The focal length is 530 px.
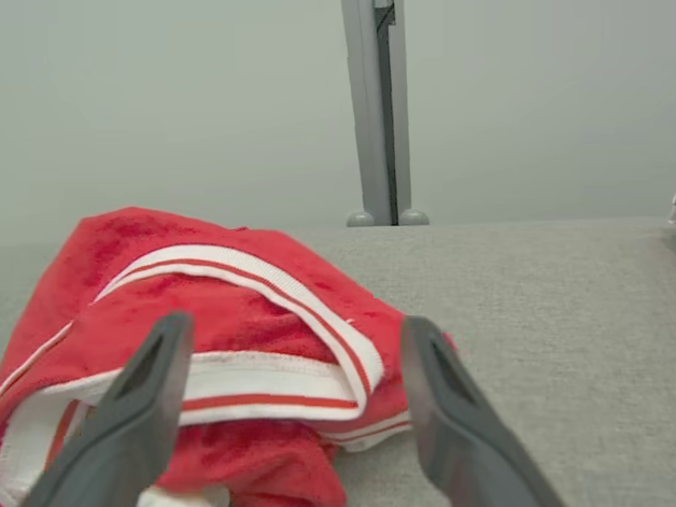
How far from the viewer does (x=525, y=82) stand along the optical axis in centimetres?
60.1

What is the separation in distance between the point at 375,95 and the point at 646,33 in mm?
281

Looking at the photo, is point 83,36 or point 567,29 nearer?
point 567,29

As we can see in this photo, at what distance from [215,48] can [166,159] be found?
167mm

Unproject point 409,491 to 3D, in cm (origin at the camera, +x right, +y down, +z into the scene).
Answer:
(2.8, 9.2, 19.8)

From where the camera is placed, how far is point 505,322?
283mm

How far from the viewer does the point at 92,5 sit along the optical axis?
0.636 meters

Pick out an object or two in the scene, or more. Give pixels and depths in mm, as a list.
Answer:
- garment (219, 371): 163 mm

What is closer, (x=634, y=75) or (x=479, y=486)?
(x=479, y=486)

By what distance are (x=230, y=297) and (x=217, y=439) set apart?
0.158 feet

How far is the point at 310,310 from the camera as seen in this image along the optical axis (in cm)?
18.5

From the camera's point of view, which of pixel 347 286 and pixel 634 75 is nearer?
pixel 347 286

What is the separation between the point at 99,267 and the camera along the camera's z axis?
0.664 feet

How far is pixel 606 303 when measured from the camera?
0.291 m

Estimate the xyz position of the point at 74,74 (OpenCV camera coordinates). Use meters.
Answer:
(-0.346, -0.235, 0.681)

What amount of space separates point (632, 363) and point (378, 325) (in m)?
0.135

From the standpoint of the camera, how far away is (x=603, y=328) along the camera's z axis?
0.890 ft

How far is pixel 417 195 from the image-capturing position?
2.261 ft
